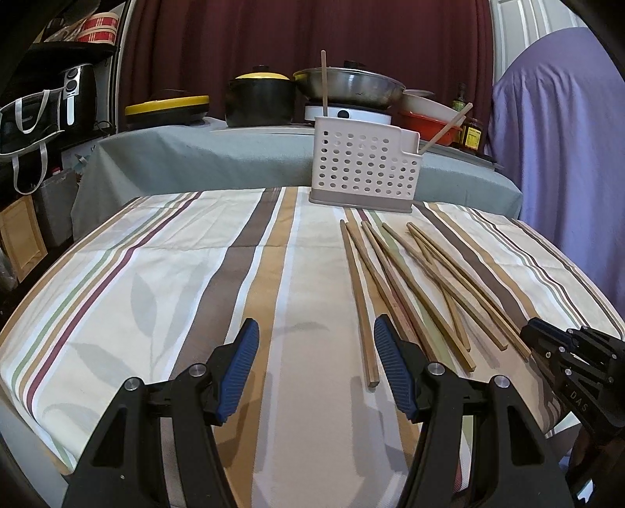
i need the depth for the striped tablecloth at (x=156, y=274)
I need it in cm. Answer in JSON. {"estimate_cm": 20.1}
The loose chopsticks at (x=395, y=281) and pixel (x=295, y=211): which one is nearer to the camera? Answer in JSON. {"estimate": "loose chopsticks at (x=395, y=281)"}
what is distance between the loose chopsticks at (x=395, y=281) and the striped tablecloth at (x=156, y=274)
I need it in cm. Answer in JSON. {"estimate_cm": 23.6}
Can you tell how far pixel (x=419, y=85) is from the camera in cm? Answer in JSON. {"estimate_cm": 78.8}
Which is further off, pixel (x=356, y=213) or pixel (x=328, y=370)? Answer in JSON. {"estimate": "pixel (x=356, y=213)"}
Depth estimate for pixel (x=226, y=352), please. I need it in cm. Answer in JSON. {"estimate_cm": 8.6}
